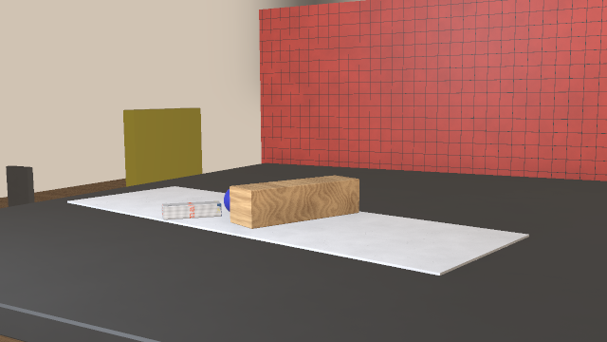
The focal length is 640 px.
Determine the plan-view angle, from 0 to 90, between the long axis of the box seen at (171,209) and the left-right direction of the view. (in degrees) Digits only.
17
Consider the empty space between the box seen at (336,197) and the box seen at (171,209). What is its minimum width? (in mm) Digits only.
45
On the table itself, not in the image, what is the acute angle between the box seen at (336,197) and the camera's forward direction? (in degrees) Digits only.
54
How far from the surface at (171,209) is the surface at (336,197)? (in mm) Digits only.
223
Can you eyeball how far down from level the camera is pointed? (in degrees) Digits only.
7
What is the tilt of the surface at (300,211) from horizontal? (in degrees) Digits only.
90
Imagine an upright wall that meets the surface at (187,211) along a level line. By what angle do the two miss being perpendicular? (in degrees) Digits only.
89
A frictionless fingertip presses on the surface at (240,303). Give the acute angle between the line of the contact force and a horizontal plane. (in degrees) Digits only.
90
